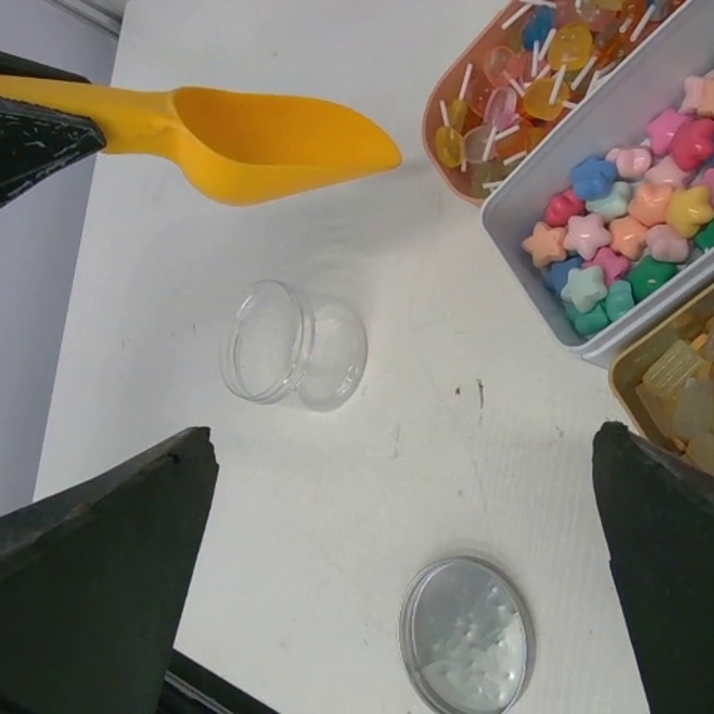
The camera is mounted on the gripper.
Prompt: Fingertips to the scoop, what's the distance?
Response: 21.9 cm.

